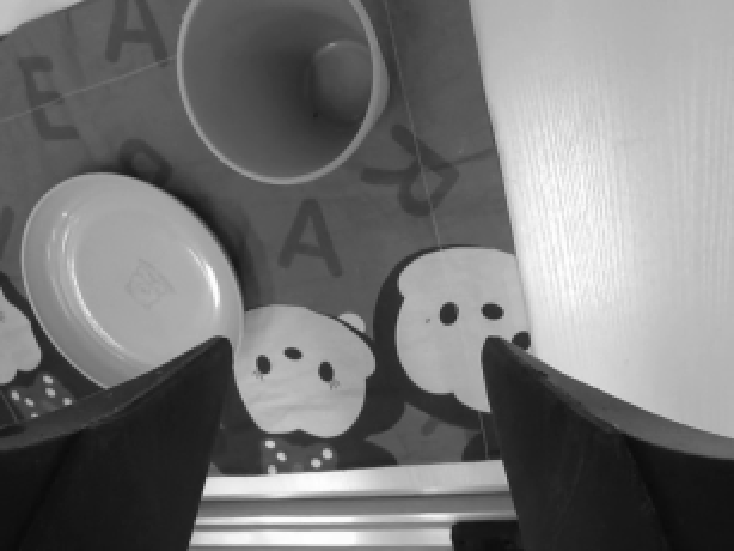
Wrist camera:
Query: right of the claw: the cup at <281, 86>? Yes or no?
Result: no
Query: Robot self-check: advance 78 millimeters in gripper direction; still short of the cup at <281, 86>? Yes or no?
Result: yes
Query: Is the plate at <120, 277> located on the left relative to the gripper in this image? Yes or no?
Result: yes
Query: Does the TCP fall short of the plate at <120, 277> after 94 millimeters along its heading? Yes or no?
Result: yes
